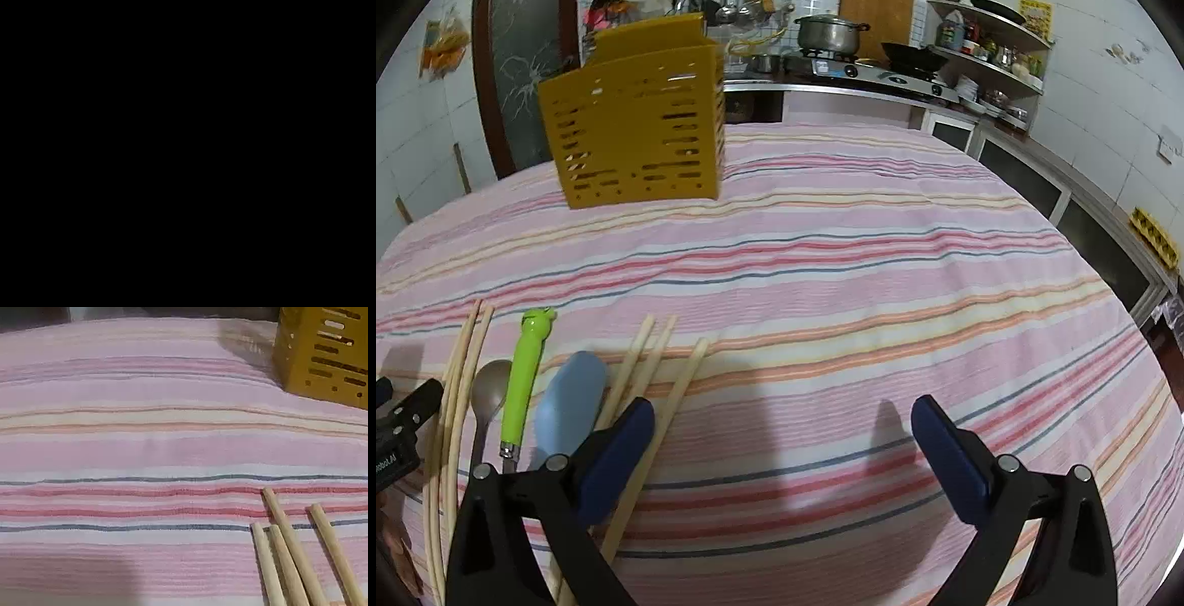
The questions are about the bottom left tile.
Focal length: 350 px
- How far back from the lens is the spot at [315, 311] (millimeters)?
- The camera is 221 millimeters from the spot at [315, 311].
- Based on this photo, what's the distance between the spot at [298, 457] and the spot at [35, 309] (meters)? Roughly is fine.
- 1.51 meters or so.
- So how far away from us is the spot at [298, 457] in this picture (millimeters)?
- The spot at [298, 457] sits about 191 millimeters away.
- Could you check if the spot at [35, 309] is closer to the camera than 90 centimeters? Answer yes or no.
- No.
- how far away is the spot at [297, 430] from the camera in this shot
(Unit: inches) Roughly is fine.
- The camera is 8 inches from the spot at [297, 430].
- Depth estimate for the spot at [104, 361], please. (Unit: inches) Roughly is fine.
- Maybe 11 inches.
